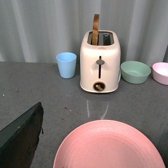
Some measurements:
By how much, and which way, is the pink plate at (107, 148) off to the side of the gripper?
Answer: 25 millimetres right
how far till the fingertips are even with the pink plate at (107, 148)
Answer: approx. 168 millimetres
